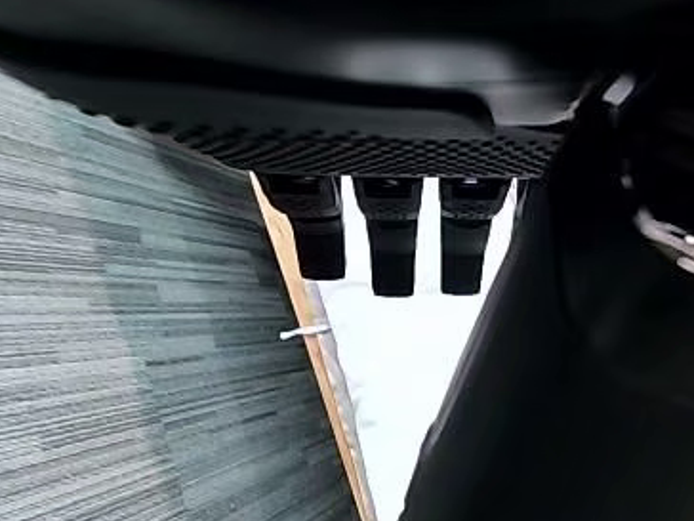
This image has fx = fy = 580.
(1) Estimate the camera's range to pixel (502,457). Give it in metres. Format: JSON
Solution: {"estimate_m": 0.064}
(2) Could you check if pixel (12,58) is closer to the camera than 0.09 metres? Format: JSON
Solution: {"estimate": true}
